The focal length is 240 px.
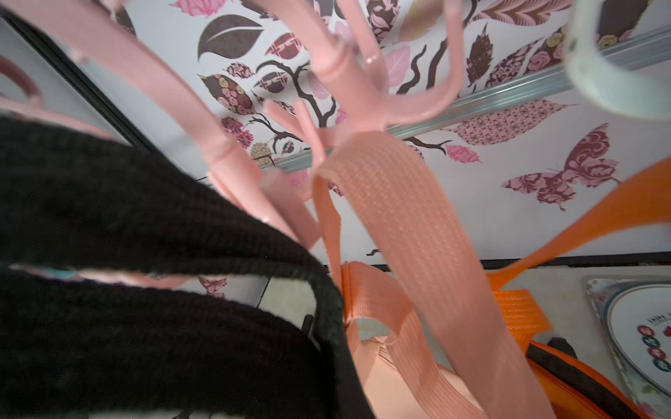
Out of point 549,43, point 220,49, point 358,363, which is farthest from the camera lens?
point 220,49

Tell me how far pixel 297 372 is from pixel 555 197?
0.665 meters

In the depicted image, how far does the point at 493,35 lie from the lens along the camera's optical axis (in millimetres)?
354

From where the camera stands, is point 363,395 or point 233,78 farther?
point 233,78

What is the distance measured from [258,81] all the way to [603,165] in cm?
68.1

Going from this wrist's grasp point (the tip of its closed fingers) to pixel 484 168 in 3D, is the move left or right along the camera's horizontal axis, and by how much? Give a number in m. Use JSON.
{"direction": "right", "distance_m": 0.334}

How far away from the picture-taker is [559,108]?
398 millimetres

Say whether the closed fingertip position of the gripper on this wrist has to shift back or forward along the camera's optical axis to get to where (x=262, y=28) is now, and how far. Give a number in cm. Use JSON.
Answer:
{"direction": "forward", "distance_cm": 32.3}

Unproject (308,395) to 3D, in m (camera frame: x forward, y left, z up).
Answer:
(0.060, 0.005, -0.047)

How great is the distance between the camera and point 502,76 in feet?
1.264

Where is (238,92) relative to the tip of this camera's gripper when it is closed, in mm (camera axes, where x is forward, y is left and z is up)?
(416, 193, 273)

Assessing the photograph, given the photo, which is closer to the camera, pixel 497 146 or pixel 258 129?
pixel 497 146

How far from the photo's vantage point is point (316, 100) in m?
0.485

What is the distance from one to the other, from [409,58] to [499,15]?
0.419 ft

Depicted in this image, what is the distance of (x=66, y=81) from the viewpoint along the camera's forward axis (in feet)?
1.836

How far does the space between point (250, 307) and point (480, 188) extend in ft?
1.961

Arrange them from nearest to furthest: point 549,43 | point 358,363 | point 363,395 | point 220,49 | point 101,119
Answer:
point 363,395
point 358,363
point 549,43
point 220,49
point 101,119

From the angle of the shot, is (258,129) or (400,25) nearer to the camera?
(400,25)

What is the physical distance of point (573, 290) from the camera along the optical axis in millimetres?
501

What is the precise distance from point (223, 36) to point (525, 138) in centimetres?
59.5

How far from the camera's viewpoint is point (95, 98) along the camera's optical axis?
583 mm

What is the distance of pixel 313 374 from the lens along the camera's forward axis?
0.067 meters

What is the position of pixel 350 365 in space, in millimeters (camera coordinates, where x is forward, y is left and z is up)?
(70, -7, -46)

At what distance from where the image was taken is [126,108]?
23.89 inches

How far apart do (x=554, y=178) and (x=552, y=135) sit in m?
0.099

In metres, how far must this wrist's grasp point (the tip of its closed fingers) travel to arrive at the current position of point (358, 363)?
0.275

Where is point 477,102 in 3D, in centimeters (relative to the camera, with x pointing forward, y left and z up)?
(39.8, -25.5, 15.7)
